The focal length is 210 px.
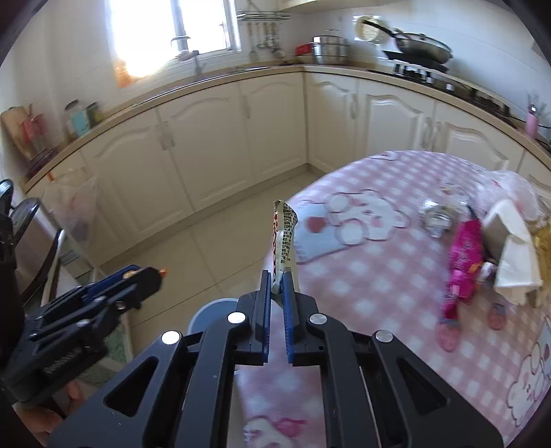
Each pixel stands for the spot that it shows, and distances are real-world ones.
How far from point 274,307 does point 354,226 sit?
0.360ft

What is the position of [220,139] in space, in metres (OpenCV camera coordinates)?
(-0.294, -0.462, 1.061)

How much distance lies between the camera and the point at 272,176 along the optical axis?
142.6 centimetres

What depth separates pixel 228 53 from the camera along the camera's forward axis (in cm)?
122.0

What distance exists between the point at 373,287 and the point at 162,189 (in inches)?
45.31

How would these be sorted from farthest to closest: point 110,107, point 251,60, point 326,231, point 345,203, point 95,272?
1. point 251,60
2. point 110,107
3. point 95,272
4. point 345,203
5. point 326,231

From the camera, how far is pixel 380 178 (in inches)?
9.63

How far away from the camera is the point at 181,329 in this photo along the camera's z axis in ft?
2.681

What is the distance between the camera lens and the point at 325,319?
7.9cm

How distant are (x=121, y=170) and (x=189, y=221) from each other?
541mm

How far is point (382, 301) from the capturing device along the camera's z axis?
0.136 meters

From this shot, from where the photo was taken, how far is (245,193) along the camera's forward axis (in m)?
1.380

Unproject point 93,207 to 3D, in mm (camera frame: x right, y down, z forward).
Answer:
(-890, -83, 761)

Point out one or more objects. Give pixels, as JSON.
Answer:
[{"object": "plastic bag", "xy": [74, 203]}, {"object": "pink wrapper", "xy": [463, 265]}]

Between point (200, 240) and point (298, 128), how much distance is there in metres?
0.940

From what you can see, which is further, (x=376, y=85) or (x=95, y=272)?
(x=376, y=85)

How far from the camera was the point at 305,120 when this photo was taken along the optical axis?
4.215ft
